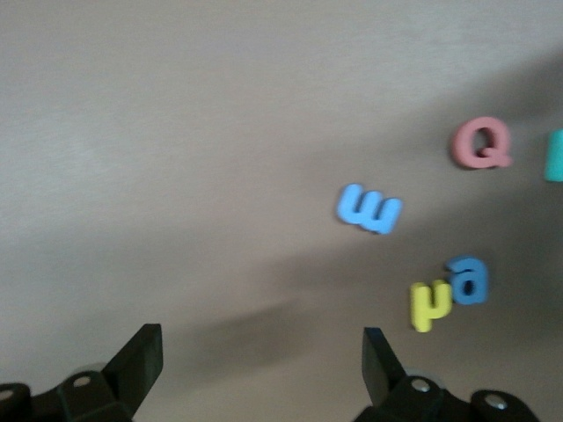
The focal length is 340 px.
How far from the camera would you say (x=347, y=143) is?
0.22 m

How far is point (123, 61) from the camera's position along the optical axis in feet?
0.66

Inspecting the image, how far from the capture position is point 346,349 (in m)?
0.24

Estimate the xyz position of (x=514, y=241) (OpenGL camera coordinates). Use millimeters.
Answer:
(159, -18, -234)

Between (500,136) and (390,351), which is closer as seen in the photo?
(390,351)

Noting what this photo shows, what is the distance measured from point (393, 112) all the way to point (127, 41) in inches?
6.56

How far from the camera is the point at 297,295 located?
0.23 m

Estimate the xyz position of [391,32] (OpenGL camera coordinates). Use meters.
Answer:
(0.066, 0.111, -0.206)

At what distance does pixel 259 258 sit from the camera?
227mm

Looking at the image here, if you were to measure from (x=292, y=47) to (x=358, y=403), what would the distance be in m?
0.25

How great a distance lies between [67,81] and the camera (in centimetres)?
20.1

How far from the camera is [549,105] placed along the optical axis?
21.9cm

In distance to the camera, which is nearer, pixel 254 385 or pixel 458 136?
pixel 458 136

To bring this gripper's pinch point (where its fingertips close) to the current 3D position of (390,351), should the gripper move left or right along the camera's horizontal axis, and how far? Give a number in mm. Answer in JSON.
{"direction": "right", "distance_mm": 50}

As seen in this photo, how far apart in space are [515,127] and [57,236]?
30.4 cm

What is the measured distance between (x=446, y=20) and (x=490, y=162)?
0.09 metres

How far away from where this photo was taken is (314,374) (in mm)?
244

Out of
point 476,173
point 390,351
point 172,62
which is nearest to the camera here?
point 390,351

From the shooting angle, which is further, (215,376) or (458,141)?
(215,376)

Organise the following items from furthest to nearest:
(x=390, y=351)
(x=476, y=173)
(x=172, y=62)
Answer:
(x=476, y=173) → (x=172, y=62) → (x=390, y=351)

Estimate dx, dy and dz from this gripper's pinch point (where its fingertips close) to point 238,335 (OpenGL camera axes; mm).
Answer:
(-21, -21, -71)

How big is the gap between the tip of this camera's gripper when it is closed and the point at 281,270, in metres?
0.07

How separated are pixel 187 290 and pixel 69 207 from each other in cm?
9.1

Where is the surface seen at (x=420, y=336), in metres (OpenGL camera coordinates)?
(0.098, -0.087, -0.244)

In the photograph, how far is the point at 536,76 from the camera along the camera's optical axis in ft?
0.71

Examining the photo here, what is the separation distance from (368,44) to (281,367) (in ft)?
0.73

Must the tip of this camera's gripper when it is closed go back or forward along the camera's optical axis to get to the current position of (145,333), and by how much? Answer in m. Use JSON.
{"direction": "back", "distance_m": 0.027}
